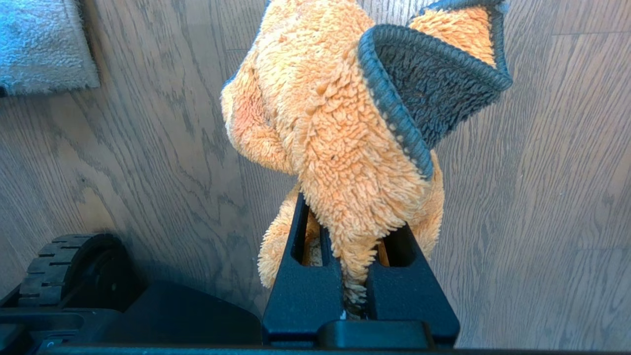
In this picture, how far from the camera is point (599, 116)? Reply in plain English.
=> It's about 413 mm away.
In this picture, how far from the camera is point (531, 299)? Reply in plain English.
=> It's about 545 mm away.
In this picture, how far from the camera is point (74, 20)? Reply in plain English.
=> It's about 349 mm away.
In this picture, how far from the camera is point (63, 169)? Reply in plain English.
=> It's about 443 mm away.
